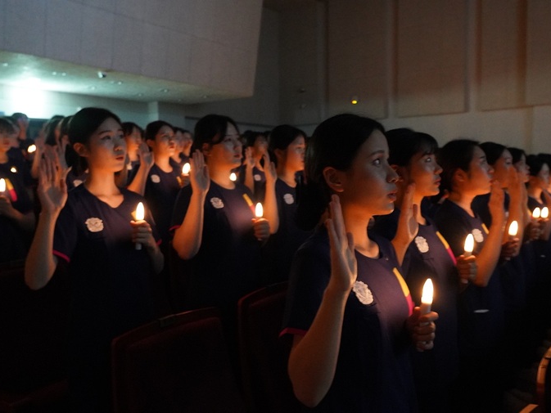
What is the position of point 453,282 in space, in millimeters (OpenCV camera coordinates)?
(703, 301, 2017)

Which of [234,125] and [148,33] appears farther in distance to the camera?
[148,33]

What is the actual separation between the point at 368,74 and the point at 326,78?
4.78 ft

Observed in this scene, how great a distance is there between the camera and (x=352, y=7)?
1345 cm

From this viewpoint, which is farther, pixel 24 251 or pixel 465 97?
pixel 465 97

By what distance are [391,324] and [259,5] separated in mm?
10923

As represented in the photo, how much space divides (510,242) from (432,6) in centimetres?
1098

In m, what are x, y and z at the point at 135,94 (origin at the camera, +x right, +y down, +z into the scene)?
(-3.03, -2.42, 10.88)

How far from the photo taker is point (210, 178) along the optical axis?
273 cm

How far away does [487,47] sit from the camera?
37.2 ft

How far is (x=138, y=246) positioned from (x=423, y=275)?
109 centimetres

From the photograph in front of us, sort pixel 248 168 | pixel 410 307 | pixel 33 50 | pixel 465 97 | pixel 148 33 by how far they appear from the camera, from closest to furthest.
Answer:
pixel 410 307 → pixel 248 168 → pixel 33 50 → pixel 148 33 → pixel 465 97

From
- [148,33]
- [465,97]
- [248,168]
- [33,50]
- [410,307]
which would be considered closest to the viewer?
[410,307]

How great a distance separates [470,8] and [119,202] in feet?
37.8

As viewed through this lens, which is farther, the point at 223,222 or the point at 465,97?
the point at 465,97

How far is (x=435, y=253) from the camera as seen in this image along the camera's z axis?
6.45 feet

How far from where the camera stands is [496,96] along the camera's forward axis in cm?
1127

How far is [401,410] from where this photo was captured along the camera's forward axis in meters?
1.30

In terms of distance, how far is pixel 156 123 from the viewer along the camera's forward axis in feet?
14.6

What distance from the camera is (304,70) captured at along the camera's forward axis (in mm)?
14557

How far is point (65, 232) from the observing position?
181 centimetres

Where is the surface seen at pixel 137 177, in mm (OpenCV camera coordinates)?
(-932, -194, 3411)

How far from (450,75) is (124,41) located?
750 centimetres
